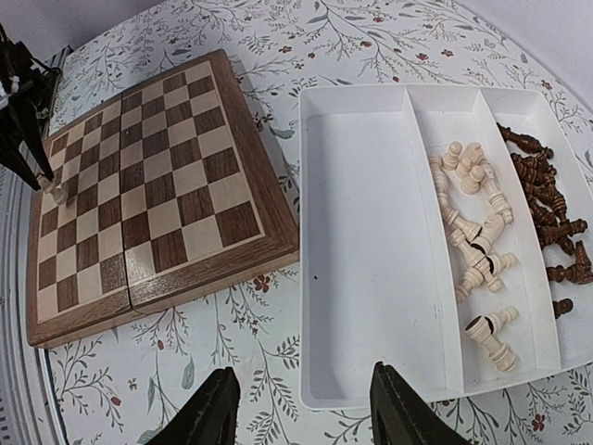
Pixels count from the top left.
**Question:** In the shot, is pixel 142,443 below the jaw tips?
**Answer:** Yes

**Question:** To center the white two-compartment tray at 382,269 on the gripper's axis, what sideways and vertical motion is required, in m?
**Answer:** Right: 0.063 m / down: 0.046 m

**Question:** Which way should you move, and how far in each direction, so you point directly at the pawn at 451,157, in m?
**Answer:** Right: 0.137 m / up: 0.029 m

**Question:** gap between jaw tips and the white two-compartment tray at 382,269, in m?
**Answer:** 0.154 m

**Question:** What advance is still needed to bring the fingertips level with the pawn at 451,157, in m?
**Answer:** 0.192 m

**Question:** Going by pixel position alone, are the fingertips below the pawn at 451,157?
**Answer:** Yes

